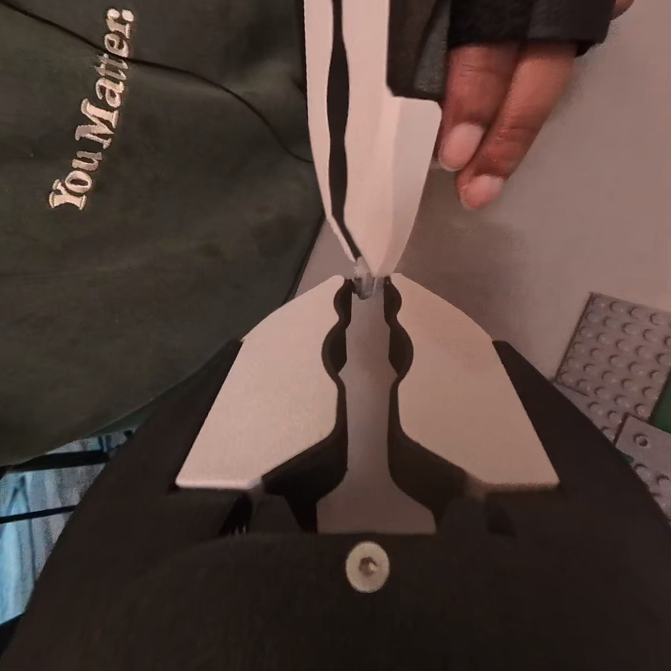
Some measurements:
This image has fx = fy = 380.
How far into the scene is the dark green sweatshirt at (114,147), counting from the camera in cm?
22.3 cm
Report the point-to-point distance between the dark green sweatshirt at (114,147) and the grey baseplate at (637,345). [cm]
29.7 cm
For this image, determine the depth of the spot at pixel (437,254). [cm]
24.3 cm
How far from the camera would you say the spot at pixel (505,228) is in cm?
21.1 cm
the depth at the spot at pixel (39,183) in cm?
21.4 cm
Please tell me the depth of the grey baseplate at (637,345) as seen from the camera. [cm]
16.0 cm
